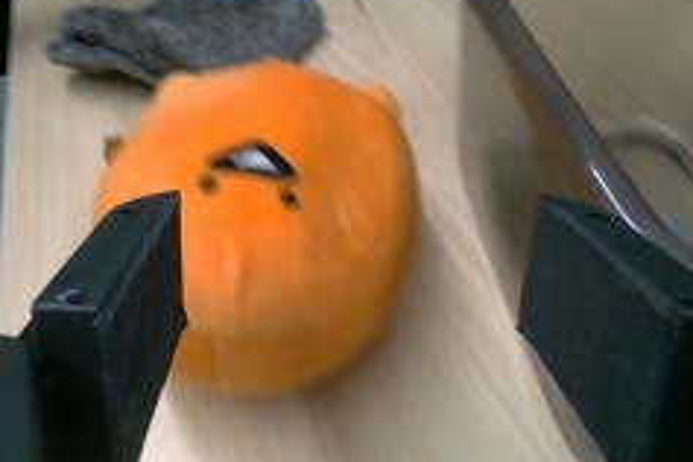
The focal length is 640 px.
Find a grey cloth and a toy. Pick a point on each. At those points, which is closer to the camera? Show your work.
Grey cloth: pixel (211, 24), depth ≈ 43.0 cm
Toy: pixel (276, 141), depth ≈ 21.3 cm
Comparison: 21.3 < 43.0
Closer to the camera: toy
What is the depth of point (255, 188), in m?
0.201
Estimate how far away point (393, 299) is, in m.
0.226
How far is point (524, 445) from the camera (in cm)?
23.4
